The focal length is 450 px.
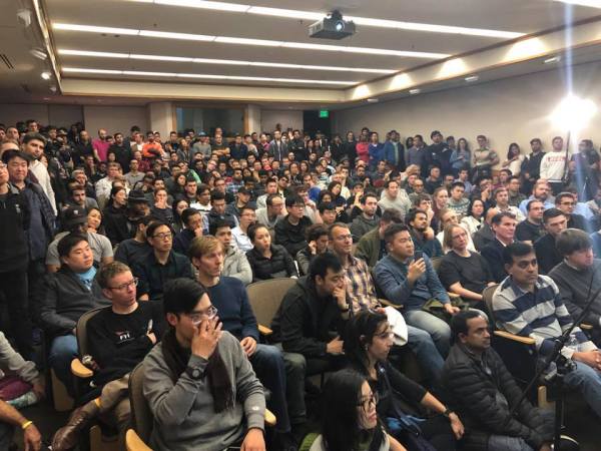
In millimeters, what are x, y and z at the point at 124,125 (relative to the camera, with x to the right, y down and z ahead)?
(-4854, -2752, 12352)

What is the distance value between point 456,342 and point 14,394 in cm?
206

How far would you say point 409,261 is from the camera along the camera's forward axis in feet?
10.6

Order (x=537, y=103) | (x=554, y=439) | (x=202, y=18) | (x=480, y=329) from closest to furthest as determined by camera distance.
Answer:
(x=554, y=439) < (x=480, y=329) < (x=202, y=18) < (x=537, y=103)

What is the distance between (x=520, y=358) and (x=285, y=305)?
1.39 metres

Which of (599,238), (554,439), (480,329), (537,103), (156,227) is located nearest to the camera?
(554,439)

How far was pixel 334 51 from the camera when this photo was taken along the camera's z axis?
7.96m

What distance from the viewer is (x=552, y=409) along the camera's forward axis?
2.28 meters

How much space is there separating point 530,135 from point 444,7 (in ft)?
13.9

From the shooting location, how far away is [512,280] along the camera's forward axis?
8.91ft

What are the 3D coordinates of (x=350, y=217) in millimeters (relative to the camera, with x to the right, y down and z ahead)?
(628, -95, 5664)

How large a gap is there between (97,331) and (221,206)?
2.70m

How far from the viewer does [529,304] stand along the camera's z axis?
264 centimetres

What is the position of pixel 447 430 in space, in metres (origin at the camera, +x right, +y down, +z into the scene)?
(0.67, 0.93, 2.04)

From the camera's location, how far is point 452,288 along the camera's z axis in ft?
10.8

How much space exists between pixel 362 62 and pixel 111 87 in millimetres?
5820

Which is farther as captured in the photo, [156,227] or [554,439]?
[156,227]

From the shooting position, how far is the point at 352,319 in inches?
82.7

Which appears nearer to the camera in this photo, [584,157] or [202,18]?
[202,18]

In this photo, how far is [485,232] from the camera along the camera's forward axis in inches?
168

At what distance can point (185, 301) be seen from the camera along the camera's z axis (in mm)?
1590

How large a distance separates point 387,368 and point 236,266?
1.48 m
